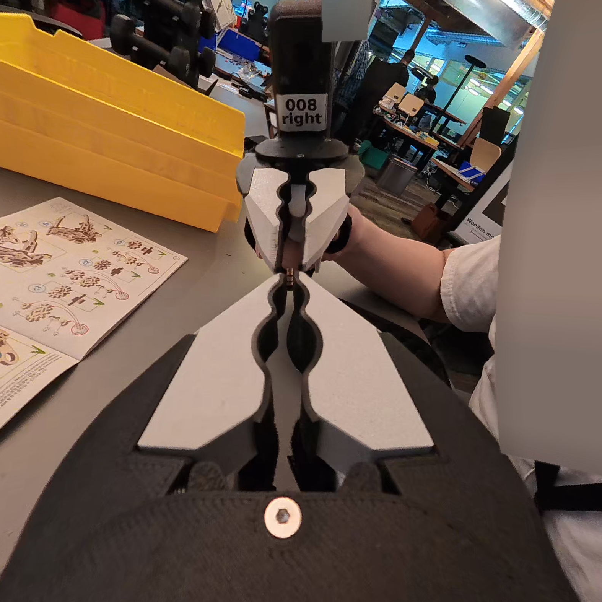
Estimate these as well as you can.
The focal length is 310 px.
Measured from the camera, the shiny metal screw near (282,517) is 5.2 cm away.
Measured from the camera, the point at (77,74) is 40.7 cm away.
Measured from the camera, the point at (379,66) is 198.8 cm away.
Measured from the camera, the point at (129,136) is 29.2 cm away.
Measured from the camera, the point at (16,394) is 16.5 cm away.
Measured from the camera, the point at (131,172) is 31.8 cm away.
